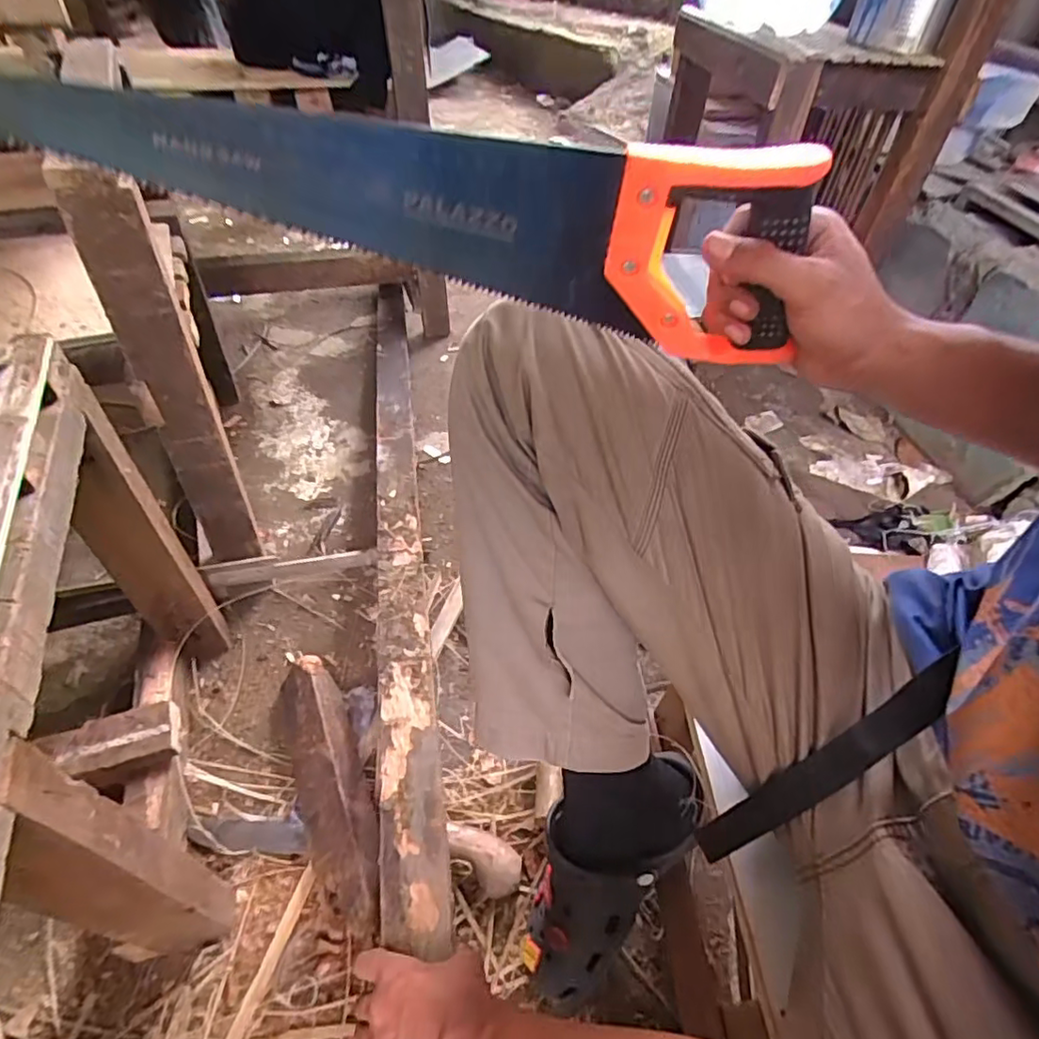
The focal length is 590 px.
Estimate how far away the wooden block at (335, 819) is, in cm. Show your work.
Opposite edges: (295, 654), (371, 942)
Actual size ≈ 33.0 cm
Size in pixels = sqrt((371 - 295)^2 + (942 - 654)^2) = 298 px
Depth = focal length * actual size / size in pixels = 590 * 33.0 / 298 = 65.3 cm
